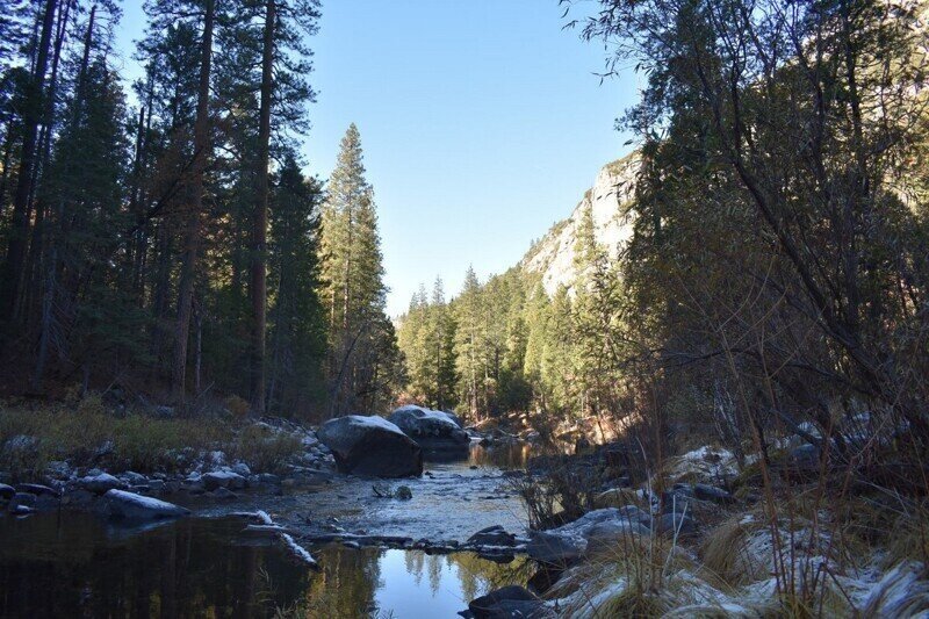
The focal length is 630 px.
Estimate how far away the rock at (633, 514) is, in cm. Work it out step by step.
Opposite edges: (620, 510), (650, 518)
Real size ~ 29.1 cm
Apparent size = sqrt((650 - 620)**2 + (518 - 510)**2) = 31 px
Distance = focal length * real size / apparent size = 630 * 29.1 / 31 = 591.4 cm
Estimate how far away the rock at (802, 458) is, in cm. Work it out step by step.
Opposite edges: (788, 459), (821, 459)
Real size ~ 27.1 cm
Apparent size = 821 - 788 = 33 px
Distance = focal length * real size / apparent size = 630 * 27.1 / 33 = 517.4 cm
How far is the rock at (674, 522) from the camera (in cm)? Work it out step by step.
Opposite edges: (656, 521), (696, 526)
Real size ~ 34.4 cm
Apparent size = sqrt((696 - 656)**2 + (526 - 521)**2) = 40 px
Distance = focal length * real size / apparent size = 630 * 34.4 / 40 = 541.8 cm
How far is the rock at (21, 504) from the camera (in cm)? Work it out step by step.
Opposite edges: (7, 503), (36, 503)
Real size ~ 35.6 cm
Apparent size = 36 - 7 = 29 px
Distance = focal length * real size / apparent size = 630 * 35.6 / 29 = 773.4 cm
